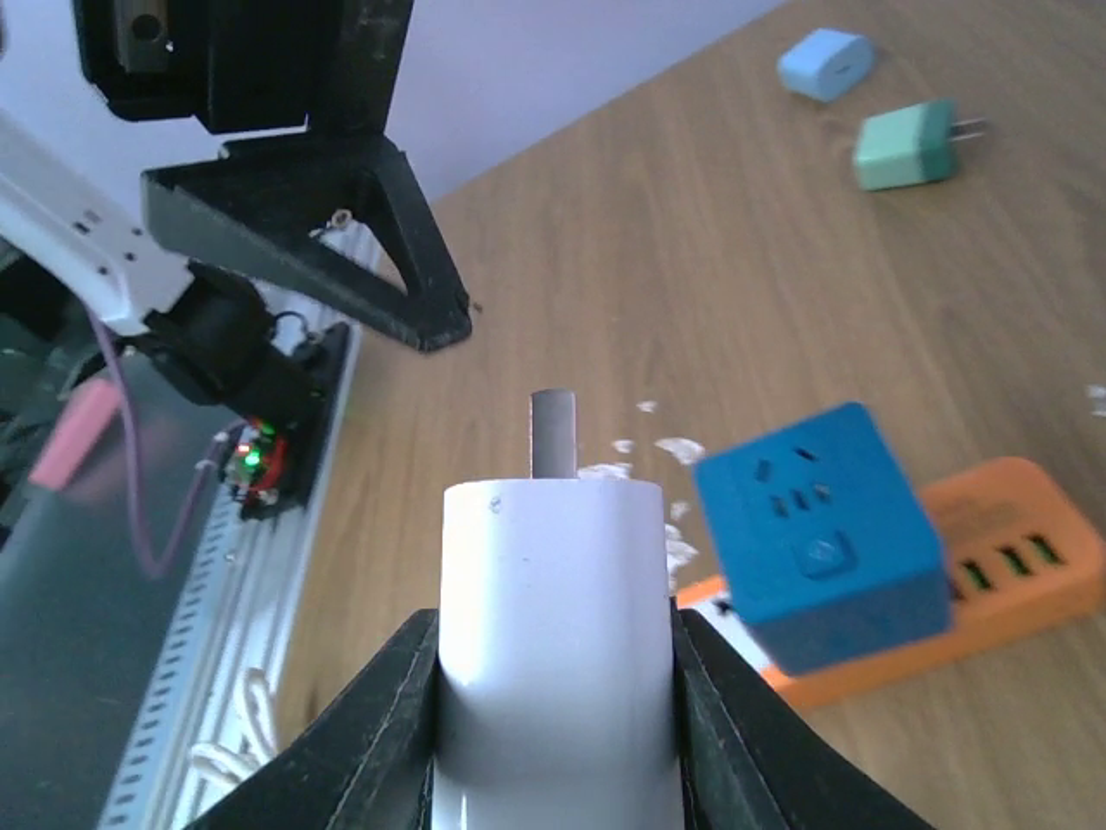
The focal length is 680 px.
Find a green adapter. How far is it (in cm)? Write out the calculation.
Pixel: (913, 147)
Opposite edges: (853, 155), (985, 133)
Span in pixels = sqrt((985 - 853)^2 + (155 - 133)^2) = 134 px
True span ≈ 7.3 cm
Distance from the camera = focal length * true span / span in pixels = 680 * 7.3 / 134 = 37.0 cm
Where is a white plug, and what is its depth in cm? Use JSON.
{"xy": [553, 571], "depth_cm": 7.3}
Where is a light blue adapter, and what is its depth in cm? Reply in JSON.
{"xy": [821, 63], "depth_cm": 44.2}
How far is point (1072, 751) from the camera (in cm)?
20.9
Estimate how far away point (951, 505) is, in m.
0.24
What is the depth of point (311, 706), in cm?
38.3
